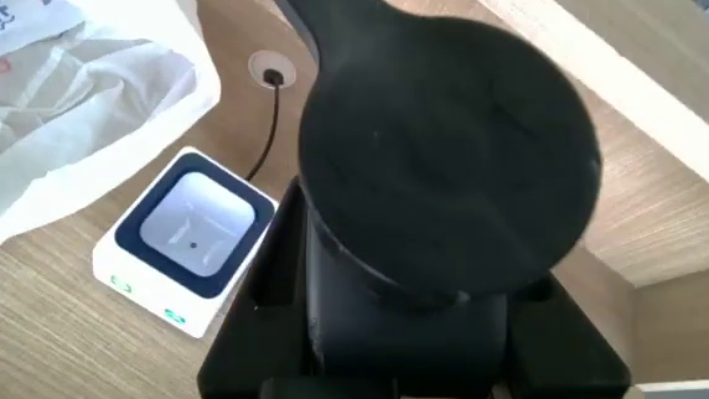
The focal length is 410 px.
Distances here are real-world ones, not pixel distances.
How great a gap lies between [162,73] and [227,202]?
15.3 cm

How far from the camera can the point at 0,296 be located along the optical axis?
298 mm

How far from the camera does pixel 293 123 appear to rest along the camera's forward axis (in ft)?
1.665

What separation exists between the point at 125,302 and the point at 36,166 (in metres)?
0.134

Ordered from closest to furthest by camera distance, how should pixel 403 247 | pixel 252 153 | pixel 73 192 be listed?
pixel 403 247 < pixel 73 192 < pixel 252 153

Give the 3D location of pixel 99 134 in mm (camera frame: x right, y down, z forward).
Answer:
(-228, -58, 356)

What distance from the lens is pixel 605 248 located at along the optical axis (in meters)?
0.532

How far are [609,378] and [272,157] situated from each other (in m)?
0.427

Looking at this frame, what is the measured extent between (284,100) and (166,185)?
0.781ft

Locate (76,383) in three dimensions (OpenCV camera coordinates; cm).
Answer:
(-20.8, 13.8, 29.5)

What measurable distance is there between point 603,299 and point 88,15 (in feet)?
2.251

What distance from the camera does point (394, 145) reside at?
0.054 m

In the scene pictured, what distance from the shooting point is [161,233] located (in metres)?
0.302

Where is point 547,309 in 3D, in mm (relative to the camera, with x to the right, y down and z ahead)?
(40, 23, 84)

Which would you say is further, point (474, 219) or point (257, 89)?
point (257, 89)

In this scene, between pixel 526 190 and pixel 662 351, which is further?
pixel 662 351

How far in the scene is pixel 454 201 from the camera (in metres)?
0.053

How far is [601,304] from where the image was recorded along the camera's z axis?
0.540 metres

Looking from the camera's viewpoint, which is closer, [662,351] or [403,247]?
[403,247]

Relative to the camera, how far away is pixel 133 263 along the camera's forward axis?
0.288 meters

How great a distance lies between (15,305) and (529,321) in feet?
1.216

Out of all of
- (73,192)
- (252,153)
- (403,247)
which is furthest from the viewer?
(252,153)

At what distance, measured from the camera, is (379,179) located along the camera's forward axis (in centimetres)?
5.3
